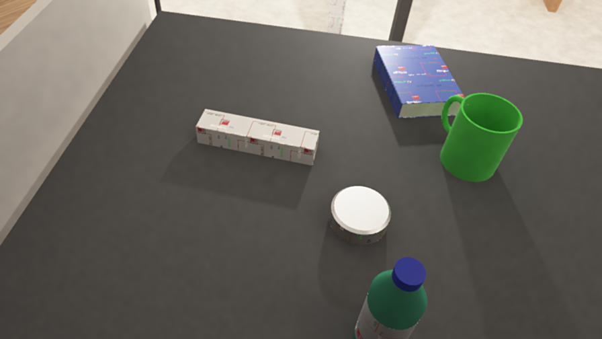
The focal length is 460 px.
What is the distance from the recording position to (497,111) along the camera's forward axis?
73.0cm

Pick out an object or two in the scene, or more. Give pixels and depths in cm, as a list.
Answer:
- can (359, 215): 63.4 cm
- mug (475, 142): 68.4 cm
- box (257, 136): 72.2 cm
- book (416, 81): 85.2 cm

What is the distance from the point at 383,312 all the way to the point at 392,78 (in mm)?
514

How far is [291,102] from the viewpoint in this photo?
0.841 m

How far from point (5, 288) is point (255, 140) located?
0.386 metres

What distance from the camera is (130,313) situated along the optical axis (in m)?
0.555

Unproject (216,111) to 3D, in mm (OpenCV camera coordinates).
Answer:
(-140, -95, 754)

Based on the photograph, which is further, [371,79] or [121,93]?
[371,79]

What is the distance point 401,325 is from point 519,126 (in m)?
0.379

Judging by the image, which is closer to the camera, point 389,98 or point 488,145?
point 488,145

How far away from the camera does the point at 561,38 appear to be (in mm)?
2491

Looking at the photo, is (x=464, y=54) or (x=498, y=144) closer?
(x=498, y=144)

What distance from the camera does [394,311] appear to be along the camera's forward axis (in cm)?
44.7

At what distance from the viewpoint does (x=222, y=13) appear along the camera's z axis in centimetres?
242.7

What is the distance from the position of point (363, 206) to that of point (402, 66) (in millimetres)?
358

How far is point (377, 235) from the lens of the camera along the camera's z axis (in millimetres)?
630

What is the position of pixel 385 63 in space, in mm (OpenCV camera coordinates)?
(164, -205, 883)

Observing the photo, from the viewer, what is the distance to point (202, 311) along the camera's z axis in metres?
0.563
